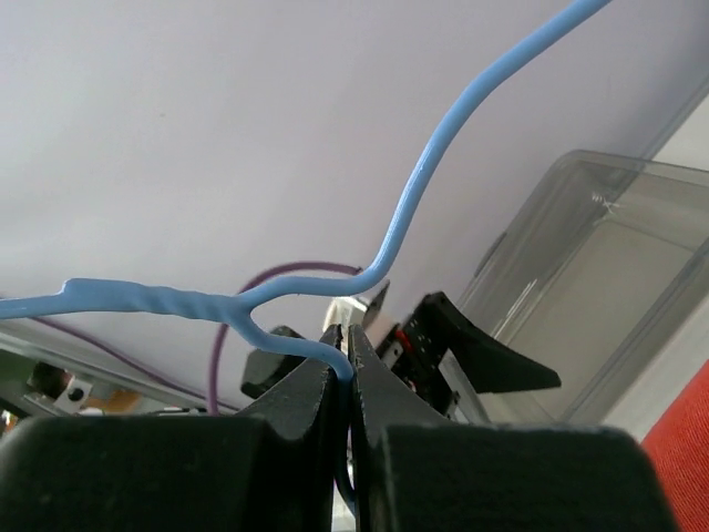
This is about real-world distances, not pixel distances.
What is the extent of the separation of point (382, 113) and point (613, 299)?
429 mm

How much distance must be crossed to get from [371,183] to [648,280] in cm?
41.4

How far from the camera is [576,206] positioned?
2.360 ft

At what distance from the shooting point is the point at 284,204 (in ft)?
2.205

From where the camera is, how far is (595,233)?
27.47 inches

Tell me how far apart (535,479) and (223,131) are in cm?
64.6

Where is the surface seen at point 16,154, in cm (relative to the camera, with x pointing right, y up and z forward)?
(-45.6, 15.5, 57.8)

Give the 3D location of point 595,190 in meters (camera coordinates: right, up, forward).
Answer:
(0.395, 0.131, 0.705)

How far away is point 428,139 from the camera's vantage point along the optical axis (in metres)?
0.664

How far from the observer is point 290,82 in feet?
1.953

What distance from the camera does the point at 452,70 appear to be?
2.050ft

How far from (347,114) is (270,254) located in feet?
0.813

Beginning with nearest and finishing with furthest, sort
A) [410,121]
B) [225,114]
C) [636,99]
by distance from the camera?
[225,114] < [410,121] < [636,99]

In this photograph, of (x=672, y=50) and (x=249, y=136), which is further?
(x=672, y=50)

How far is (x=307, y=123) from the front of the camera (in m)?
0.623

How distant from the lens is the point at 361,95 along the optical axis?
619 mm

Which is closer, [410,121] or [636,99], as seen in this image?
[410,121]

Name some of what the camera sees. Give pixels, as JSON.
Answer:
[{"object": "hanger", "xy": [144, 296]}]
